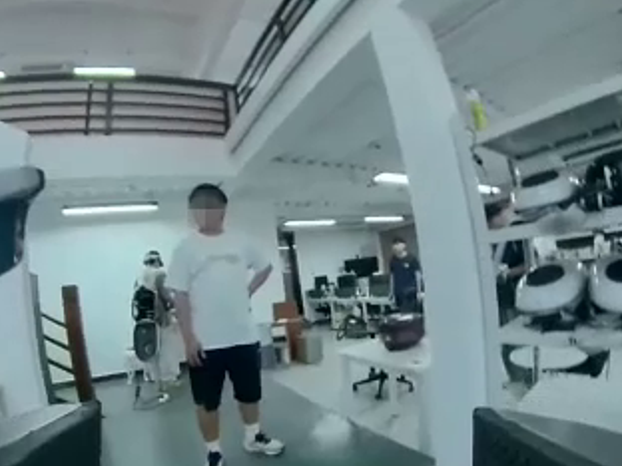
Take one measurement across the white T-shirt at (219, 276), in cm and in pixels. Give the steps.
Actual size ≈ 63.9 cm
Edges: (219, 235), (219, 347)
Size in the image = 347 − 235 = 112 px
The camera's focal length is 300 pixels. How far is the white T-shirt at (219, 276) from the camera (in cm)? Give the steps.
Depth = focal length × actual size ÷ size in the image = 300 × 63.9 ÷ 112 = 171.2 cm
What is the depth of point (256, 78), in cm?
330.6
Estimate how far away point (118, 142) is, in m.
2.96
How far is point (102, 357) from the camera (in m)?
3.88
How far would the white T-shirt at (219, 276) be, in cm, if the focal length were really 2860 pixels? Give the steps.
Depth = focal length × actual size ÷ size in the image = 2860 × 63.9 ÷ 112 = 1631.7 cm
